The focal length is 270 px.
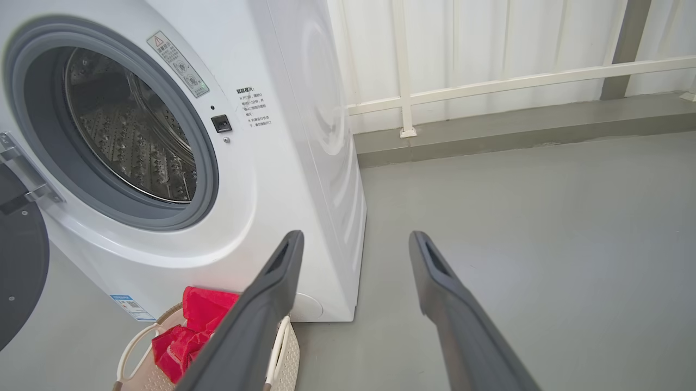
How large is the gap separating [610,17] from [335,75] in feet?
3.942

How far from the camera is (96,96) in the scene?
1.948 feet

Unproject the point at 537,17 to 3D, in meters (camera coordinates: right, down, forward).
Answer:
(0.766, -0.797, 1.015)

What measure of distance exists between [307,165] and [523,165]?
3.233 feet

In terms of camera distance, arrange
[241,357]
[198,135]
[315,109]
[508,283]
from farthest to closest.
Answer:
[508,283] → [315,109] → [198,135] → [241,357]

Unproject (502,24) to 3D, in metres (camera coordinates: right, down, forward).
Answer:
(0.641, -0.790, 1.055)

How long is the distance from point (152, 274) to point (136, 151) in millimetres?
372

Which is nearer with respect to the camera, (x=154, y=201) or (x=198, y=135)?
(x=198, y=135)

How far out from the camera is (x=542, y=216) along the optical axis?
0.780 metres

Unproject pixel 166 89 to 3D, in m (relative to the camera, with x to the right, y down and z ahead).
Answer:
(-0.239, -0.169, 0.348)

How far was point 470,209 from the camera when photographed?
0.882 metres

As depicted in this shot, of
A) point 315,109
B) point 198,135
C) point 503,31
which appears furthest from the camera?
point 503,31

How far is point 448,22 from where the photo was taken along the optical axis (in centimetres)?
108.5

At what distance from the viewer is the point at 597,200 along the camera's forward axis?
2.570 feet

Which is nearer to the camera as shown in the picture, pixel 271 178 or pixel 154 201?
pixel 271 178

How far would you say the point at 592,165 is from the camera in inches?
36.55

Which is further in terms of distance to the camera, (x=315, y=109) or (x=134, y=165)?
(x=134, y=165)

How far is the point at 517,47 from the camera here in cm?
108.7

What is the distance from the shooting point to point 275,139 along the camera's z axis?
354 mm

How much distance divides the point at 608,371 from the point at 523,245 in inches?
13.20

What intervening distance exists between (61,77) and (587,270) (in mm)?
1135

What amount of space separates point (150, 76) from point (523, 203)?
0.982 meters

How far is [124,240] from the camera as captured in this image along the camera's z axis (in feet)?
1.791
